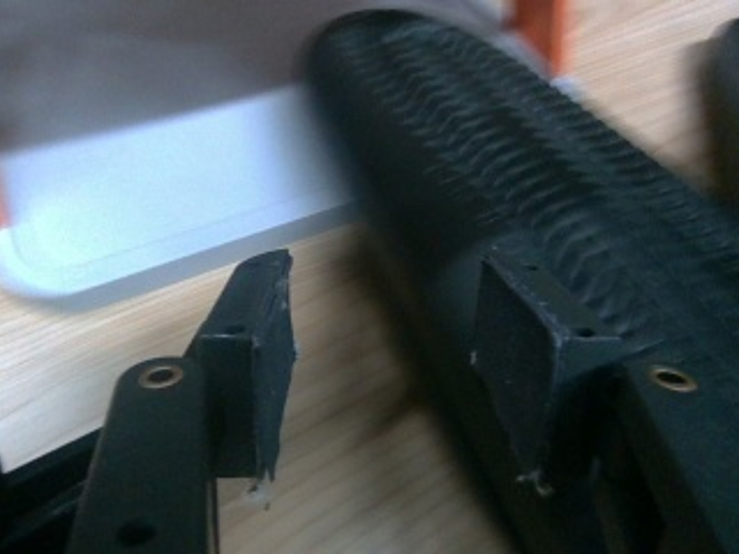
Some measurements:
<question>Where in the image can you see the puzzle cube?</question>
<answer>No puzzle cube in this image</answer>
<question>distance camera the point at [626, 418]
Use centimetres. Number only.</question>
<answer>6.7</answer>
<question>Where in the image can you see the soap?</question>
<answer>Not visible</answer>
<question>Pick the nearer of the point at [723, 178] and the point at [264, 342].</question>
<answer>point at [264, 342]</answer>
